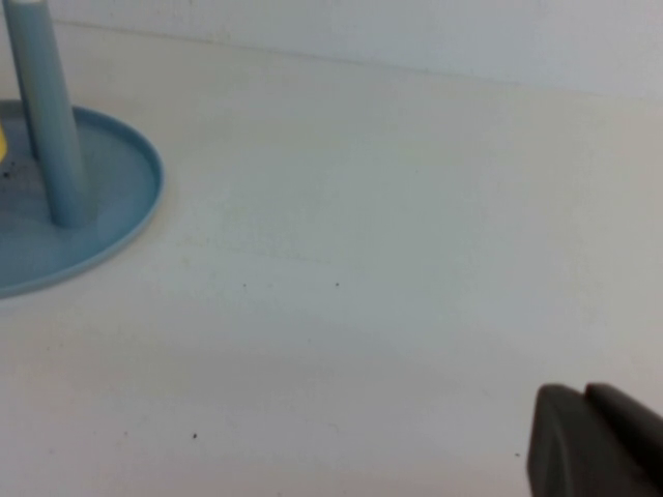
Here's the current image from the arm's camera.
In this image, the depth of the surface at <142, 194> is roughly 390 millimetres.
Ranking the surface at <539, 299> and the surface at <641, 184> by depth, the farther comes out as the surface at <641, 184>.
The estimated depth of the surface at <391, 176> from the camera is 433 millimetres.
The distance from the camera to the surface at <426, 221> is 400 millimetres.
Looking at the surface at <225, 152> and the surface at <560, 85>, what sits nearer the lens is the surface at <225, 152>.
